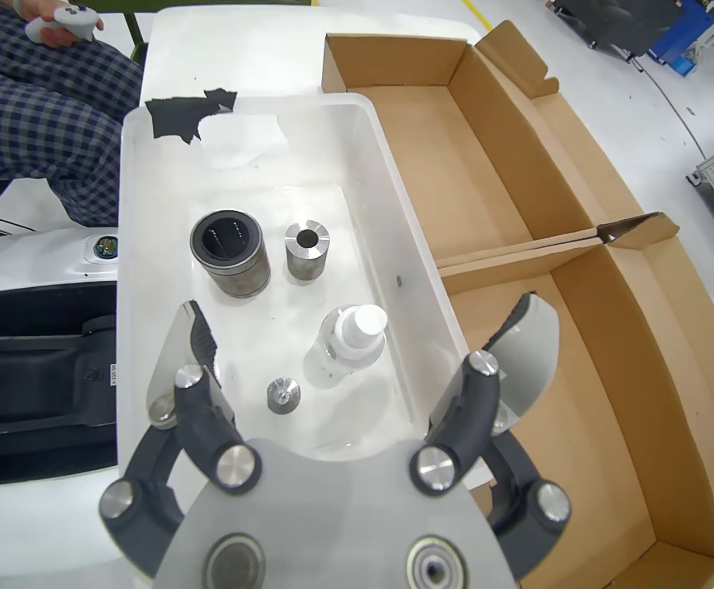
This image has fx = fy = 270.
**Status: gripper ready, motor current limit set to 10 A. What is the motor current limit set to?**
10 A

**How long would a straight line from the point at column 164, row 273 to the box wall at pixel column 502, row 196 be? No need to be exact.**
39 cm

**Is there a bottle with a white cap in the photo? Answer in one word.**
Yes

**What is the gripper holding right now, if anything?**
Nothing, it's open and empty

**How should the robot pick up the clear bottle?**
Grip it gently around the body and keep it upright so it isn't squeezed or tipped over.

